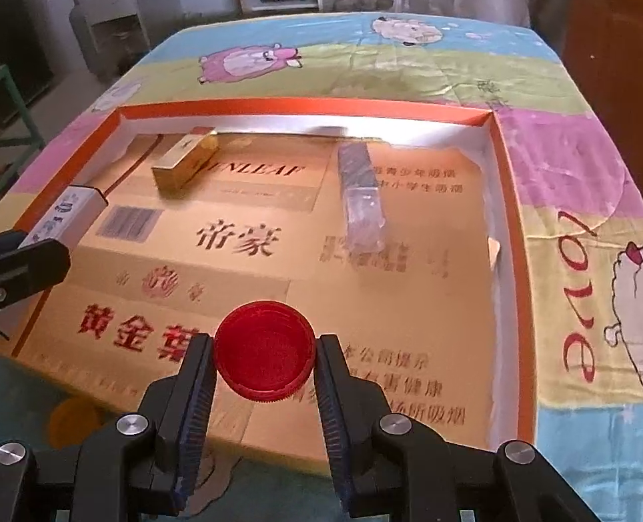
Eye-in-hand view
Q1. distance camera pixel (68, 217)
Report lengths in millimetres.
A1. 153 mm

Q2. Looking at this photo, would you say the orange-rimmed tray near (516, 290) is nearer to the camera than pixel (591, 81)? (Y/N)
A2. Y

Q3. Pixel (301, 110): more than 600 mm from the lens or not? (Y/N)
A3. N

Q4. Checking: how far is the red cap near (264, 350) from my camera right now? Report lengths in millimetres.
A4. 116 mm

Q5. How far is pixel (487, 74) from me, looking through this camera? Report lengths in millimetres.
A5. 360 mm

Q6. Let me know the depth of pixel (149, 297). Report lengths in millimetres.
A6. 208 mm

